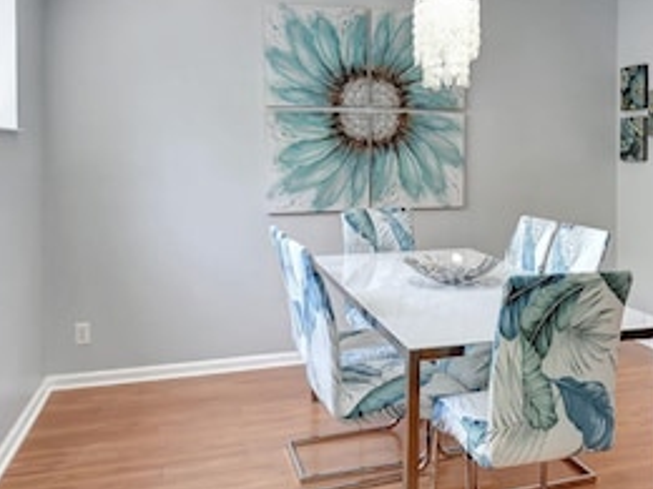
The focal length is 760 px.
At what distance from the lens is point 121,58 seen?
14.0ft

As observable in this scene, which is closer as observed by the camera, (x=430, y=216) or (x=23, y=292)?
(x=23, y=292)

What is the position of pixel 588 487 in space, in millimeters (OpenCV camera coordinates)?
(1001, 928, 2800)

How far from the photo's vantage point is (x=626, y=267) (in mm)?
4775

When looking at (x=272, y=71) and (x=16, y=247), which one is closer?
(x=16, y=247)

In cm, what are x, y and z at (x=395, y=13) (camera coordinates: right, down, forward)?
(42, -138, 446)

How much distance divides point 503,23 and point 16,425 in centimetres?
337

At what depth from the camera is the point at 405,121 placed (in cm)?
454

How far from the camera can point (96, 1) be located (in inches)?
167

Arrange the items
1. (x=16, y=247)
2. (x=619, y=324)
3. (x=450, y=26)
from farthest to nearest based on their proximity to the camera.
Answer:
(x=16, y=247)
(x=450, y=26)
(x=619, y=324)

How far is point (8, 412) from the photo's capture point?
354cm

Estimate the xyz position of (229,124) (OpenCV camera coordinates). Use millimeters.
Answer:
(-511, -684, 4405)

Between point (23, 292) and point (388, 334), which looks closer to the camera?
point (388, 334)

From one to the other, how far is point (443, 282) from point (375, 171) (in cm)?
171

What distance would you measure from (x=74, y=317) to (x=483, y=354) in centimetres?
243

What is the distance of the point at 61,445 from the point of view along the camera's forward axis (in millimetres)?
3611

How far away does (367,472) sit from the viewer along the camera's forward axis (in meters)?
3.06

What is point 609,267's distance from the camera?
4.95 meters

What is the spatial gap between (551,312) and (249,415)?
2219mm

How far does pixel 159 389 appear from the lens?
4.33 metres

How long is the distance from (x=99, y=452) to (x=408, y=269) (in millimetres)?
1497

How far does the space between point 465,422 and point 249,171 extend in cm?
256

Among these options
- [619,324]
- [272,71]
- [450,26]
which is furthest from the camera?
[272,71]
